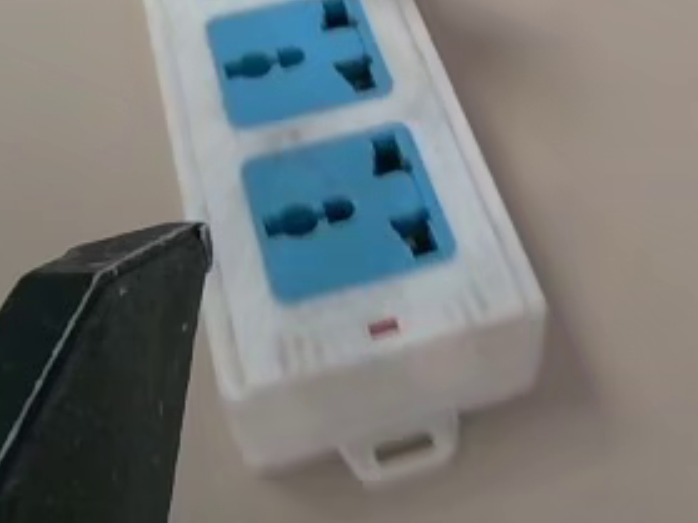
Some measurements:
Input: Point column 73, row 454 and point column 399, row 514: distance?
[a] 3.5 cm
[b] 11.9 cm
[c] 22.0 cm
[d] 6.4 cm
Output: [b] 11.9 cm
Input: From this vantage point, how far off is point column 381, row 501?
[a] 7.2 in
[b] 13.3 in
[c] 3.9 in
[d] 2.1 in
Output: [a] 7.2 in
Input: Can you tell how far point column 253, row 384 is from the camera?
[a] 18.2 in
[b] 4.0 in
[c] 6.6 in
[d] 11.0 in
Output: [c] 6.6 in
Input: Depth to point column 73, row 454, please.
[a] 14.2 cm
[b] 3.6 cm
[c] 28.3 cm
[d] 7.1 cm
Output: [d] 7.1 cm
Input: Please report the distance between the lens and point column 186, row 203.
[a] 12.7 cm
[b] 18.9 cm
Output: [b] 18.9 cm
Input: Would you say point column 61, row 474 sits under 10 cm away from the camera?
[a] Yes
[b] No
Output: [a] Yes
